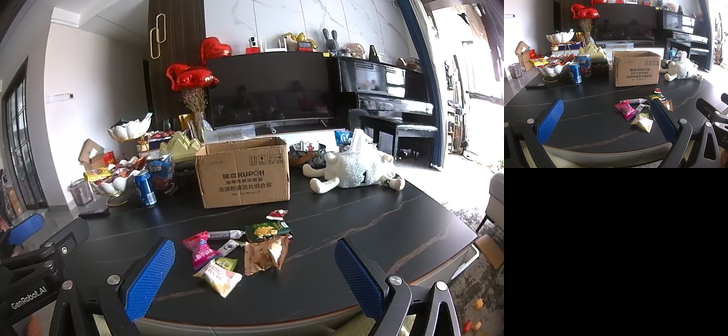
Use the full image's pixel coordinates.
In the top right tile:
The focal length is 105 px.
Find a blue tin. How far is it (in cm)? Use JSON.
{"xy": [584, 64], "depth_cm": 58.7}
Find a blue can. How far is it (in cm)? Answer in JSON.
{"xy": [575, 73], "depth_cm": 52.5}
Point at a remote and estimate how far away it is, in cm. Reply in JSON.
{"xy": [535, 85], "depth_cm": 51.3}
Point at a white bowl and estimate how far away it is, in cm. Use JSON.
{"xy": [552, 69], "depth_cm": 50.1}
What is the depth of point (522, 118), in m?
0.287
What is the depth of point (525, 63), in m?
1.802
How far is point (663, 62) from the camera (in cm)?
70.1
